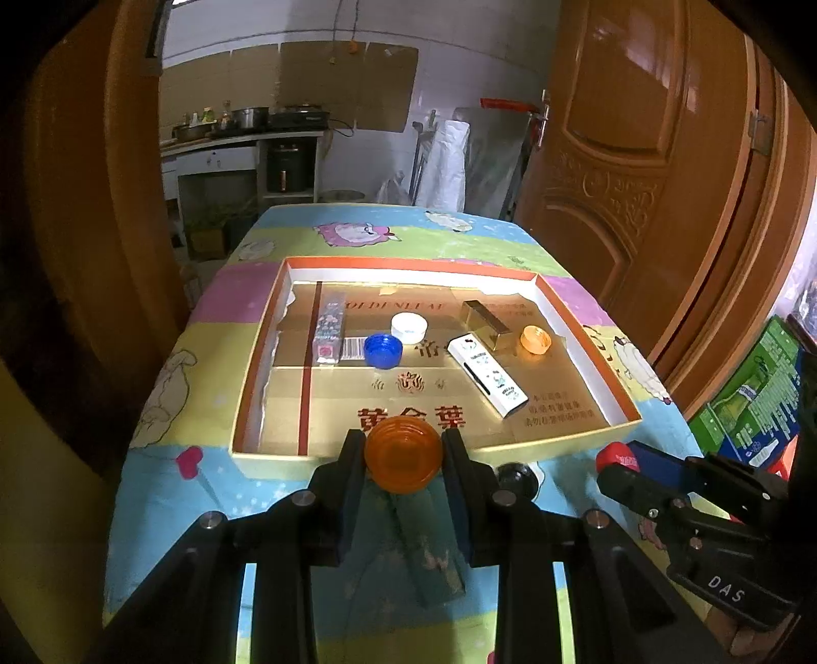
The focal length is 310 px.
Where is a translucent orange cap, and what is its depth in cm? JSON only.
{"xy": [403, 454], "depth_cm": 11.5}
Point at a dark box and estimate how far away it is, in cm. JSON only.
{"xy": [429, 556], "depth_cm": 14.2}
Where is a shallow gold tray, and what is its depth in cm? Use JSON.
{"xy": [576, 443], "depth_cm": 19.3}
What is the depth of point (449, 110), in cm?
162.7
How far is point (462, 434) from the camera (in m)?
0.213
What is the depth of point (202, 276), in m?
1.424
